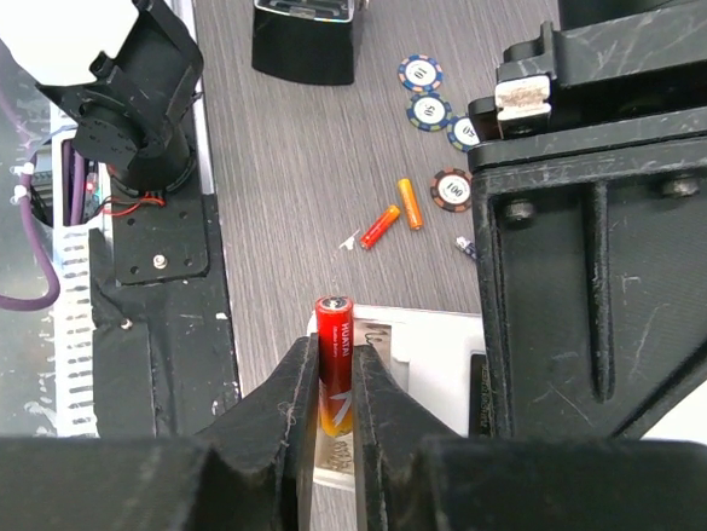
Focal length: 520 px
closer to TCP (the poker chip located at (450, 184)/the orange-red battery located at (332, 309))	The orange-red battery.
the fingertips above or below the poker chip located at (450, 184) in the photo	Below.
